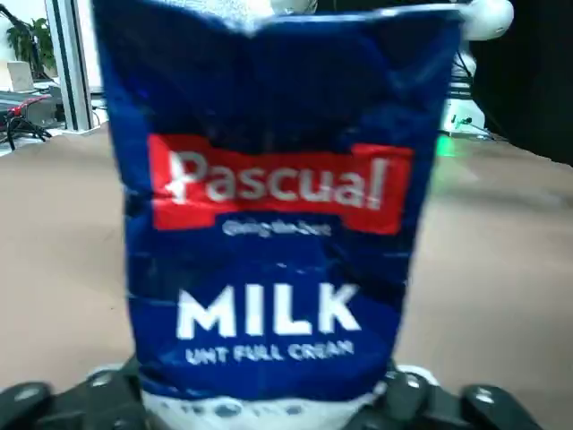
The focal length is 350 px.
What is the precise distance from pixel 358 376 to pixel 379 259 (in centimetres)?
2.8

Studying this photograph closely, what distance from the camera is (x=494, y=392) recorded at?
3.60 inches

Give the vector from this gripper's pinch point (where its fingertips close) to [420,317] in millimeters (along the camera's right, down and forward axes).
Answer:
(122, 34, 143)

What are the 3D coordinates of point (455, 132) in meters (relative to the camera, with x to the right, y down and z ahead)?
(0.560, -0.294, 1.156)

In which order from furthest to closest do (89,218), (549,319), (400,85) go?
(89,218) → (549,319) → (400,85)

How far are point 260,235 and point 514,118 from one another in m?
1.307

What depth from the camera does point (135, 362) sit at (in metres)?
0.101

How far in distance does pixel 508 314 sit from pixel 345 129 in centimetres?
32.8

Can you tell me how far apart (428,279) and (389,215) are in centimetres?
31.4

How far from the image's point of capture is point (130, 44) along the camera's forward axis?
0.187 feet

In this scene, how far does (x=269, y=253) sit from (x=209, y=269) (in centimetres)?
1.2

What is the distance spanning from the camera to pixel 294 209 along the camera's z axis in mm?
69

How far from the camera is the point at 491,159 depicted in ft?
2.899

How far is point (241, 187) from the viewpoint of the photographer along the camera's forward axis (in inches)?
2.65

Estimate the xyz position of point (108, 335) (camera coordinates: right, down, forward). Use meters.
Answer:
(-0.129, 0.083, 0.249)

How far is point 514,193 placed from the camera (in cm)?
63.7

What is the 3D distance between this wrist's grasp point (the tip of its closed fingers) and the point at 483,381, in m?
0.181

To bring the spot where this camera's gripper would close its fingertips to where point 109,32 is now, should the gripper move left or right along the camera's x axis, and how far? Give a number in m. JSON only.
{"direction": "left", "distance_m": 0.021}

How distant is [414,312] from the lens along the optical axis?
0.304 metres

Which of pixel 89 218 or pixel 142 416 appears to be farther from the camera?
pixel 89 218

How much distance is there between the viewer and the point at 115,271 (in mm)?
317

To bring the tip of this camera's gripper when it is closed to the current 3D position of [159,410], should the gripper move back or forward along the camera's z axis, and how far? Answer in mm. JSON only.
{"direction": "back", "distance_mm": 79}

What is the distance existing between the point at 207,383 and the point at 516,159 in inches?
41.18

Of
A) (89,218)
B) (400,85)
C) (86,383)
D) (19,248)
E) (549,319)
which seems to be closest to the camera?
(400,85)

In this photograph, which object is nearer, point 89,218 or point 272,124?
point 272,124

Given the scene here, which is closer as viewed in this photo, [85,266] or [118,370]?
[118,370]

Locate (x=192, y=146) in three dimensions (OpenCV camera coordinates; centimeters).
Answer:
(-1.8, -1.4, 6.5)
